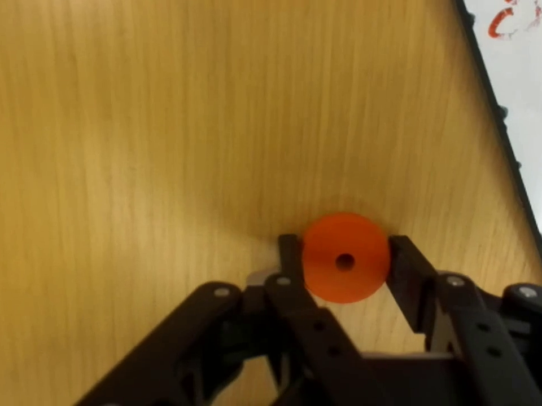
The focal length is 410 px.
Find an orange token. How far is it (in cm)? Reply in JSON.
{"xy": [344, 234], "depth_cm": 15.8}
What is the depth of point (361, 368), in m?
0.08
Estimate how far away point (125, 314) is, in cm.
17.5
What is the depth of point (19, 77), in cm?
14.7
